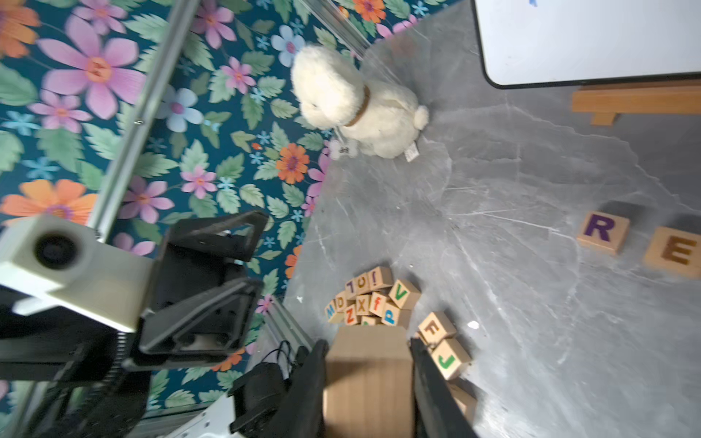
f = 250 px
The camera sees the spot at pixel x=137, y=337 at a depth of 17cm.
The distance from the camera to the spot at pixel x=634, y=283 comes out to 22cm.
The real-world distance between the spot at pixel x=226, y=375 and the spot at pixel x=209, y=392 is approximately 5cm.
